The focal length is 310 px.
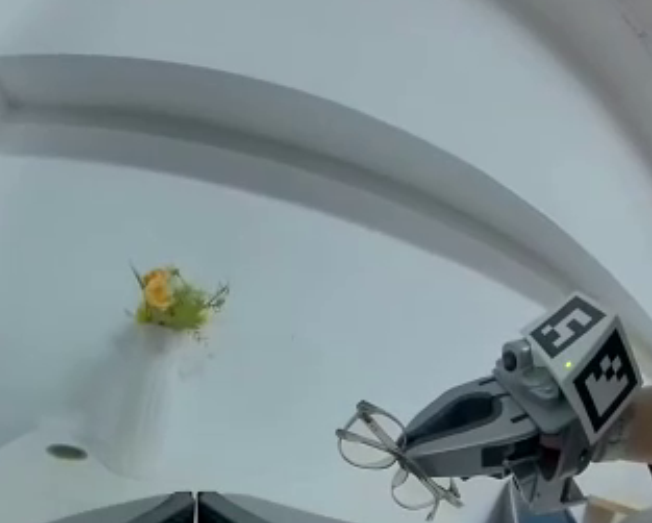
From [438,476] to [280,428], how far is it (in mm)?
424

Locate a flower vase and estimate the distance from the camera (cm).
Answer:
(144, 367), 38.5 cm

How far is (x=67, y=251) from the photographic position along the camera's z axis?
47.9 centimetres

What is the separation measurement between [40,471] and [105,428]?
0.191 metres

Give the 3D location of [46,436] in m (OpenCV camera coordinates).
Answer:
(-0.454, 0.291, 0.330)

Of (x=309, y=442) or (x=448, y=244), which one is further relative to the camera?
(x=448, y=244)

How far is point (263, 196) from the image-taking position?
2.304ft

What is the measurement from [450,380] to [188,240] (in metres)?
0.711

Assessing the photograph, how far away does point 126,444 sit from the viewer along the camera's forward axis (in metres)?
0.334

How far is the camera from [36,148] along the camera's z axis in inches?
19.95

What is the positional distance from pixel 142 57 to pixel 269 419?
757 mm

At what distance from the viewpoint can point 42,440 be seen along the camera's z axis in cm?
30.9

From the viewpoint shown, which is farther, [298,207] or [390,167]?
[390,167]

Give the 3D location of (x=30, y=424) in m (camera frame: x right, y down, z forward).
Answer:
(-0.521, 0.288, 0.345)

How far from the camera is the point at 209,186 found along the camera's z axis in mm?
654

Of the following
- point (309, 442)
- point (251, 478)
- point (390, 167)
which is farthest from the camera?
point (390, 167)

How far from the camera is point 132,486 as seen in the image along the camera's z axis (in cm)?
30.0

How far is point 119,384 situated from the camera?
0.452 meters
